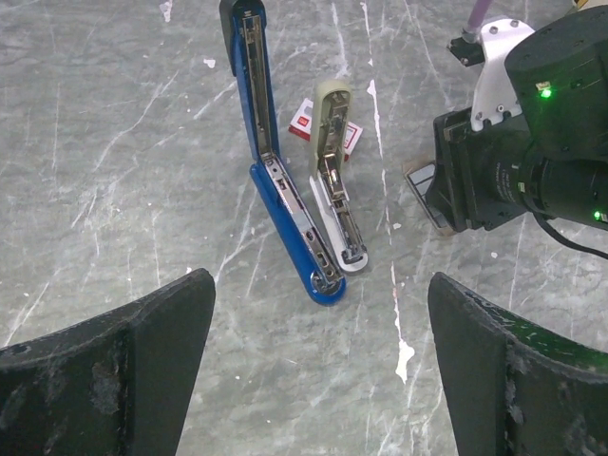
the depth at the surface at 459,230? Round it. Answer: 35 centimetres
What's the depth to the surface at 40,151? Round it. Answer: 39 centimetres
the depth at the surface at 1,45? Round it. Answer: 41 centimetres
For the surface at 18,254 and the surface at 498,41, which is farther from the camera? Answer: the surface at 18,254
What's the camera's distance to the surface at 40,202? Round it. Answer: 37 centimetres
